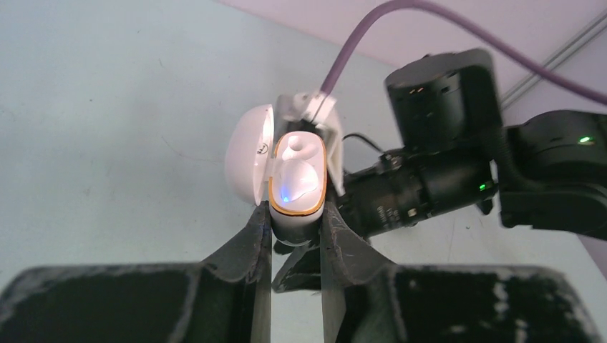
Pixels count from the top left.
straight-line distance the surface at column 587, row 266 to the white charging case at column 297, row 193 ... 31.6 inches
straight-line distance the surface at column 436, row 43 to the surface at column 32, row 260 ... 33.0 inches
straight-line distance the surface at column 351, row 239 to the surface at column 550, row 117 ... 8.0 inches
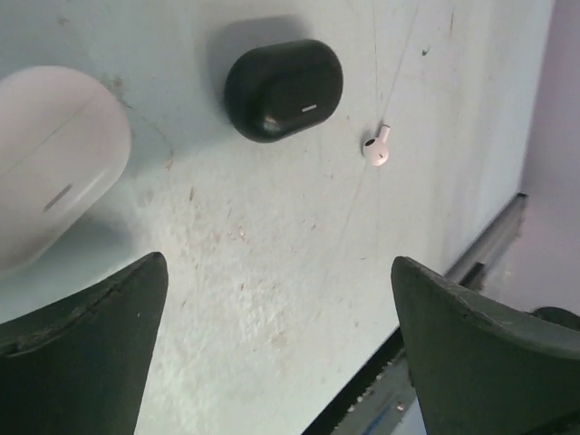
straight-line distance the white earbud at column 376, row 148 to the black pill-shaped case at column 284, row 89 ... 4.4 inches
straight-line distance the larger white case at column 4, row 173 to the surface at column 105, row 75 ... 2.0 inches
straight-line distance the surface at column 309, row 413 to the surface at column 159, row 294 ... 8.3 inches
